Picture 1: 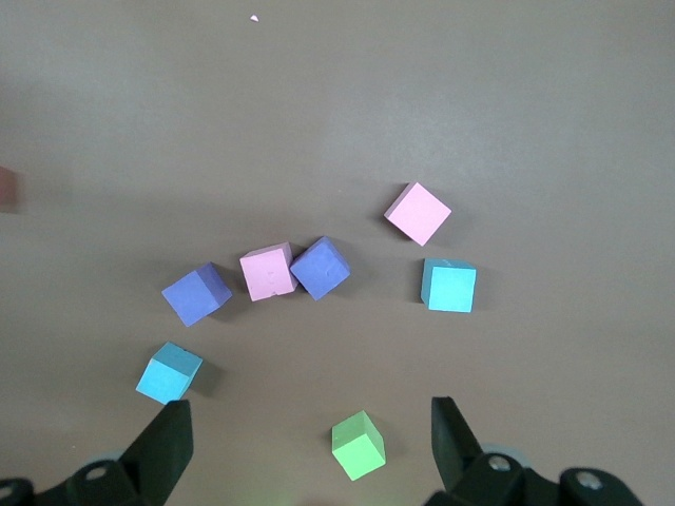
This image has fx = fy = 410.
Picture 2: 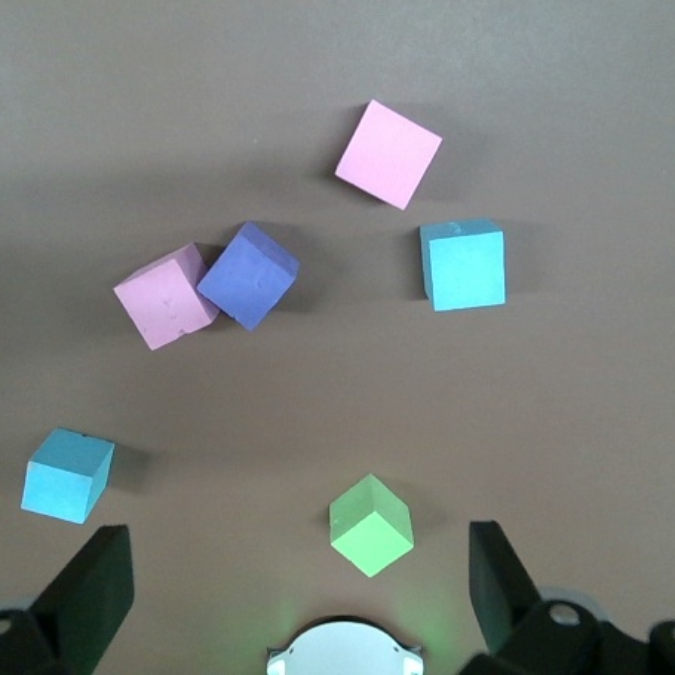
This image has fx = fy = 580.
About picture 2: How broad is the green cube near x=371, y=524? 85 mm
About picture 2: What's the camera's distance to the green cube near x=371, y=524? 553 mm
